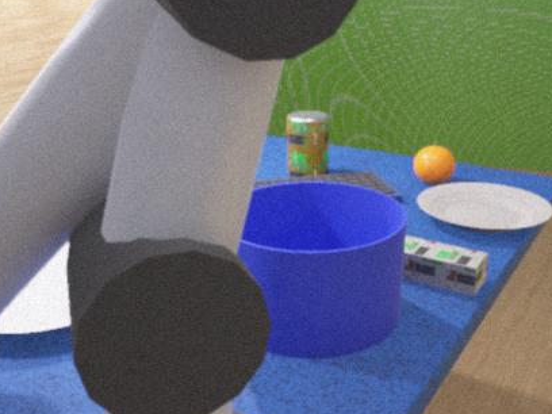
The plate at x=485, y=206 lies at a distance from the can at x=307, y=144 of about 0.311m.
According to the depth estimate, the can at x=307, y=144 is 1.111m from the camera.
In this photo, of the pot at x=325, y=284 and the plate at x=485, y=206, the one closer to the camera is the pot.
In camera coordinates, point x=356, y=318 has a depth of 0.625m.
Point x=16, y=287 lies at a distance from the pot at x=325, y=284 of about 0.269m.
